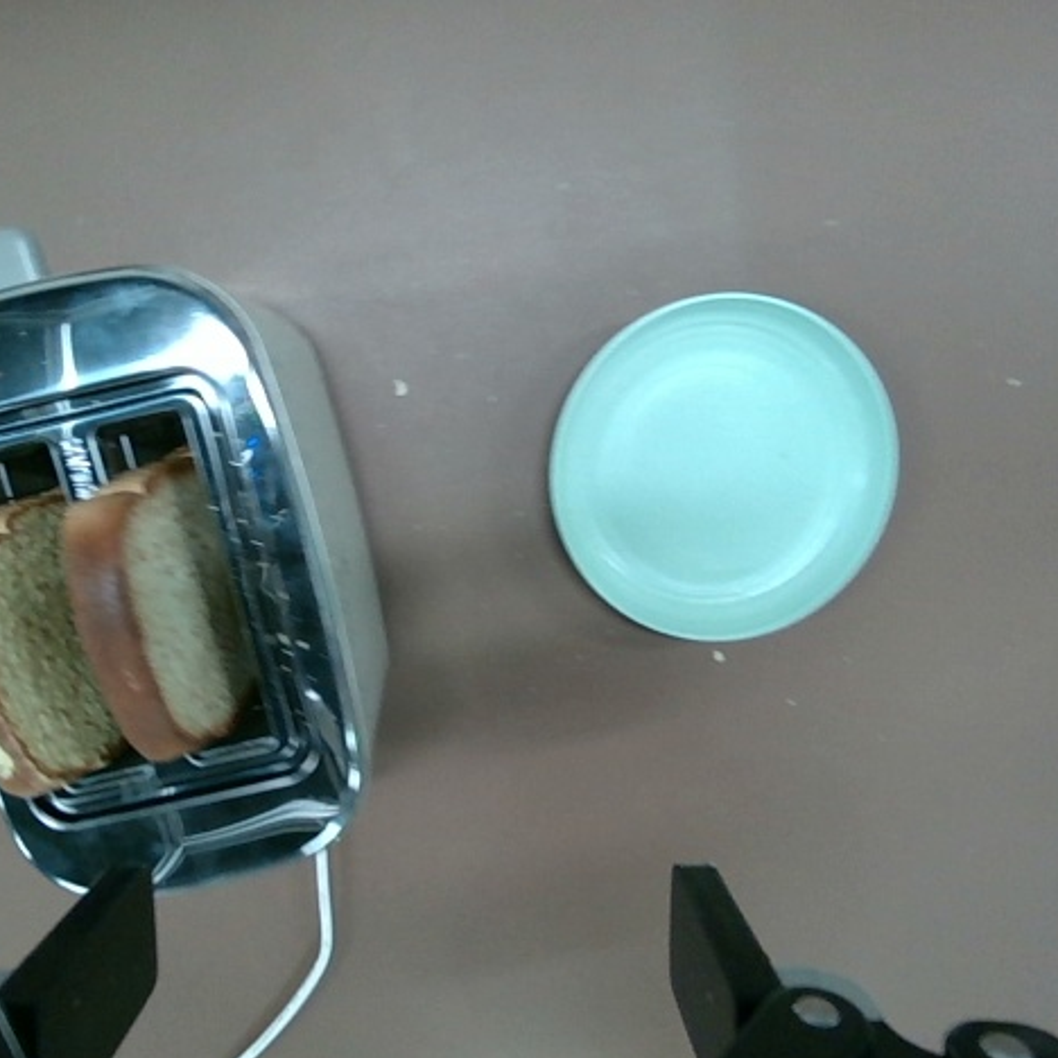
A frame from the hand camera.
Give your best guess for how wide the mint-green plate seen at x=726, y=457 is.
A: 9.0 centimeters B: 19.7 centimeters C: 94.7 centimeters D: 43.2 centimeters
B
Check which of the toaster seen at x=53, y=383 and the mint-green plate seen at x=726, y=457 is farther from the camera.
A: the mint-green plate B: the toaster
A
Now find how far the toaster seen at x=53, y=383 is from the mint-green plate seen at x=726, y=457.
A: 101.5 centimeters B: 60.4 centimeters C: 36.0 centimeters D: 170.4 centimeters
C
